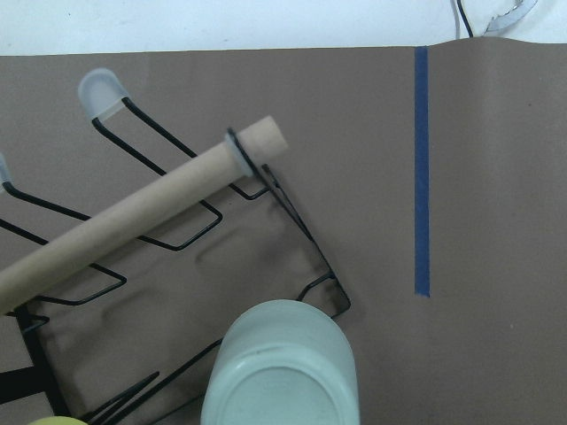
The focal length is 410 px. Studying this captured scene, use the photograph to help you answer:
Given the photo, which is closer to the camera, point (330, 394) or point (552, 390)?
point (330, 394)

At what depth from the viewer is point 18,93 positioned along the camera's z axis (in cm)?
38.5

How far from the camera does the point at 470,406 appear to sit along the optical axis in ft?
0.908

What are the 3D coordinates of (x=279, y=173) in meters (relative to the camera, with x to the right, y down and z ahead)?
(-0.004, -0.034, 0.330)

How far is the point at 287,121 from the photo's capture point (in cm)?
33.7

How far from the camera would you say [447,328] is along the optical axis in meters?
0.289

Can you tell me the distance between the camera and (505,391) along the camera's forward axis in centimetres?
27.5

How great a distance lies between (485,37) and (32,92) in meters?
0.399

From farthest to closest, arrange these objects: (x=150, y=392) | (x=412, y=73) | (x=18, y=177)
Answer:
(x=18, y=177), (x=412, y=73), (x=150, y=392)

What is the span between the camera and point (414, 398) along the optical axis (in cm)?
28.3

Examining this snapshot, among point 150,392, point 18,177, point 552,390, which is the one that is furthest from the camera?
point 18,177

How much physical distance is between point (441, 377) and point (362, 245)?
0.105 metres

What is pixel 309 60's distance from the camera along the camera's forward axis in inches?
13.63

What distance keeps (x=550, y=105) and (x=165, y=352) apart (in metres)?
0.345

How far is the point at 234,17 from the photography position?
0.494m

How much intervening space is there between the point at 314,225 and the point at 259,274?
0.057 m

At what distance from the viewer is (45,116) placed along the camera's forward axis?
37.5 cm

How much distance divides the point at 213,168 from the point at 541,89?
28.7 centimetres

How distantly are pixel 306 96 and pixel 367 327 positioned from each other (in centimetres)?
18.8

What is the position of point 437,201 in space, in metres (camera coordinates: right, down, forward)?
(0.114, -0.010, 0.307)

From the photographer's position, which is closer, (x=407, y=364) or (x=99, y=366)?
(x=407, y=364)

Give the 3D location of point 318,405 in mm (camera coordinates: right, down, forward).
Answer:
(13, 71, 154)
